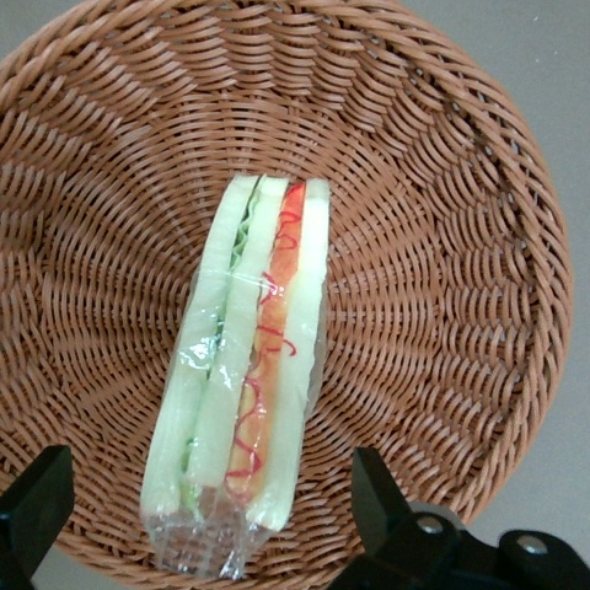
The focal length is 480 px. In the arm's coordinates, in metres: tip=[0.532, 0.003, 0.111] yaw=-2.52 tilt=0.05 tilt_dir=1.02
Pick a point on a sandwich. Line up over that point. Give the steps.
Sandwich: at (242, 369)
Going straight down, the gripper lands at: (216, 454)
Error right in the image ≈ 0.008 m
Error up in the image ≈ 0.027 m
Image right, in the arm's axes = (cos(yaw), sin(yaw)) = (cos(-2.52), sin(-2.52)) = (-0.813, -0.582)
Image up, in the arm's axes = (-sin(yaw), cos(yaw)) = (0.582, -0.813)
Move = error right × image right + error up × image up = 0.008 × (-0.813, -0.582) + 0.027 × (0.582, -0.813) = (0.009, -0.027) m
Target = tip + move = (0.532, 0.003) + (0.009, -0.027) = (0.541, -0.024) m
Length of the move = √(0.009² + (-0.027)²) = 0.028 m
Lined up before the move (within 0.02 m)? 0.028 ≥ 0.02, so no
